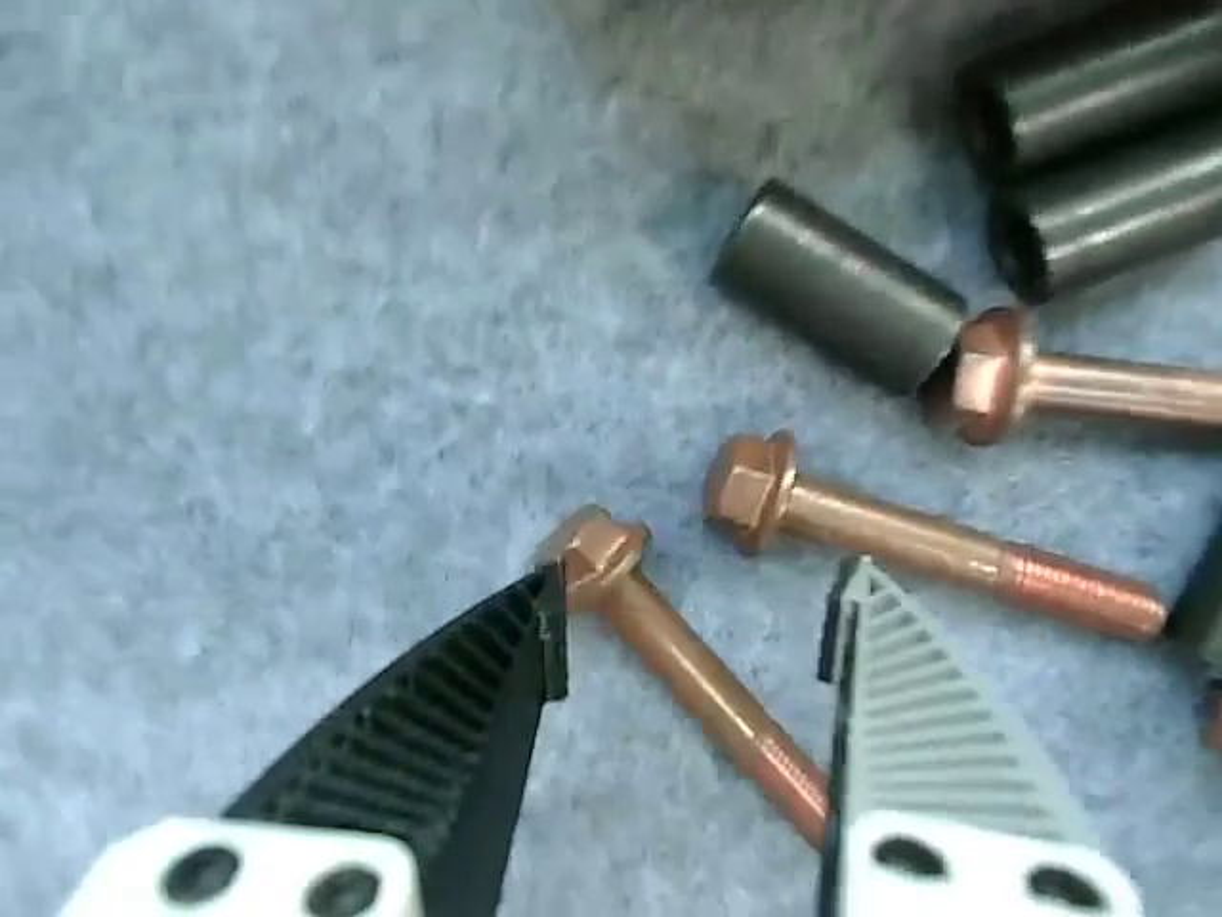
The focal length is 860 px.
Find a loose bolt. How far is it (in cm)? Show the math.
Position in the image: (673, 656)
Edges: (568, 518), (808, 842)
Span in the image = √((808 - 568)² + (842 - 518)²) = 403 px
Physical span ≈ 7.0 cm
Distance = focal length × physical span / span in the image = 860 × 7.0 / 403 = 14.9 cm
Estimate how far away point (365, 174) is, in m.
0.14
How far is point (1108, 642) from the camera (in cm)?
14.2
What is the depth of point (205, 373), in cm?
14.1
